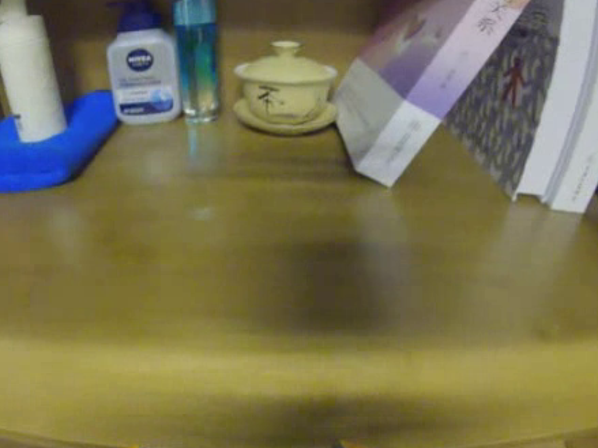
Question: The saucer at x=282, y=128 or the bench at x=241, y=304: which one is farther away from the camera?
(A) the bench
(B) the saucer
Answer: B

Question: Depth-wise, the small blue-capped bottle at x=145, y=66 or point x=4, y=174: which comes first?
(A) the small blue-capped bottle at x=145, y=66
(B) point x=4, y=174
Answer: B

Question: Quick one: depth of the folded blue cloth at x=15, y=154?
(A) 476 millimeters
(B) 267 millimeters
Answer: B

Question: Is the distance from the camera to the slim blue tube at x=199, y=53 smaller than the distance from the camera to the white pump bottle at x=25, y=57?
(A) Yes
(B) No
Answer: B

Question: Now find how far the folded blue cloth at x=15, y=154 is from the slim blue tube at x=199, y=53.
(A) 249 millimeters
(B) 174 millimeters
(C) 85 millimeters
(D) 121 millimeters
Answer: B

Question: Which is the more distant of point x=256, y=263 and point x=115, y=177?
(A) point x=115, y=177
(B) point x=256, y=263
Answer: A

Question: What's the camera's distance to point x=75, y=388?
(A) 30 millimeters
(B) 66 millimeters
(C) 141 millimeters
Answer: C

